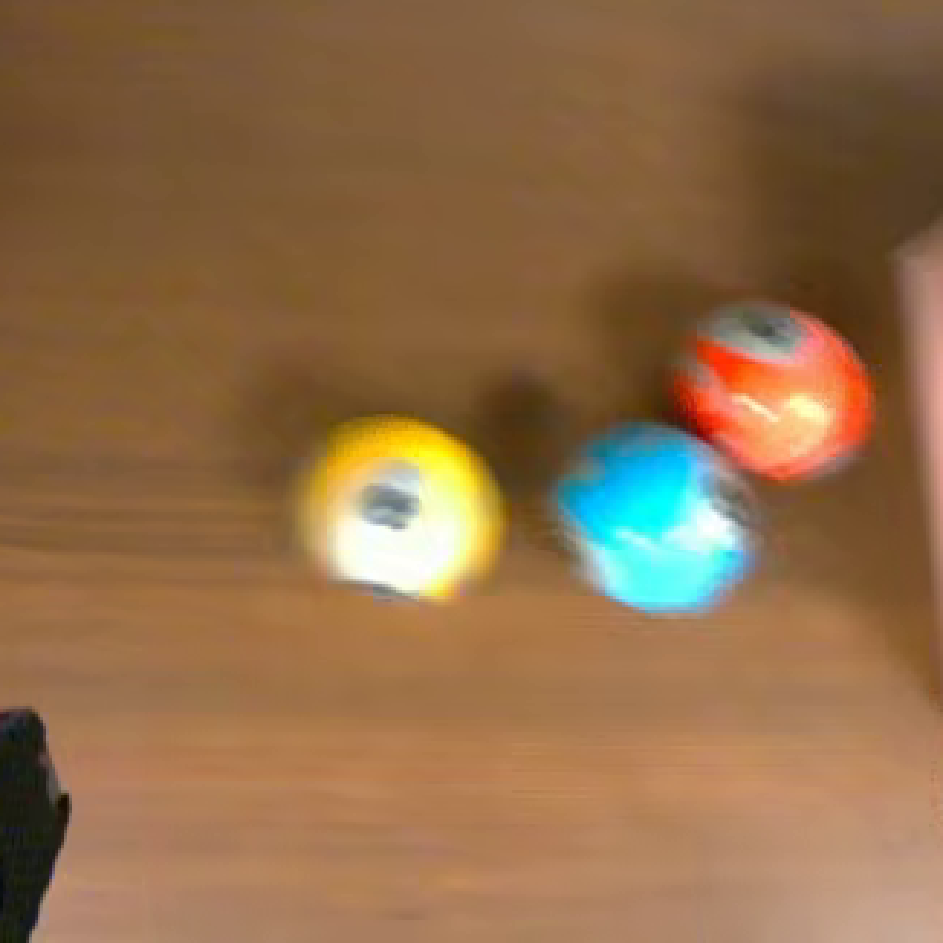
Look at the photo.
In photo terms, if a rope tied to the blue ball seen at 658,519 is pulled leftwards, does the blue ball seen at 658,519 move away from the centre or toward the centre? toward the centre
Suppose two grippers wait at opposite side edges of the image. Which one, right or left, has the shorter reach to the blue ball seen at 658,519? right
